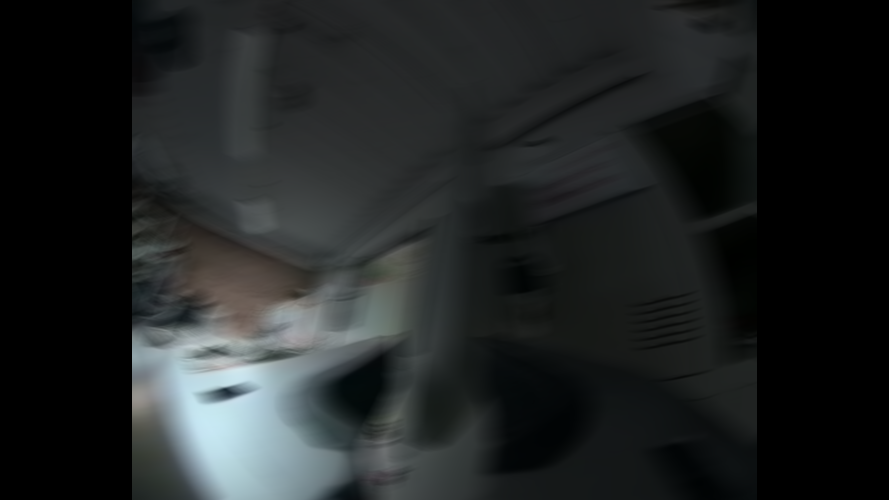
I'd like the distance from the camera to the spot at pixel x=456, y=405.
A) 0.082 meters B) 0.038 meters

A

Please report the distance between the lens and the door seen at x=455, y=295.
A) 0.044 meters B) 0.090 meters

B

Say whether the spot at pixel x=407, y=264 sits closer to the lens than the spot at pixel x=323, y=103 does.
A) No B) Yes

A

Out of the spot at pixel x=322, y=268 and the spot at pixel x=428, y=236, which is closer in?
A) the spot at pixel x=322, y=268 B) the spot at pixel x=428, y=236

B

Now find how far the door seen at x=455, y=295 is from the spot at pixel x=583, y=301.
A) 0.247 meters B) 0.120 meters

A

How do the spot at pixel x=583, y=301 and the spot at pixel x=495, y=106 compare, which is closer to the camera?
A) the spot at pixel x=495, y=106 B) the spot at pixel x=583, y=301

B

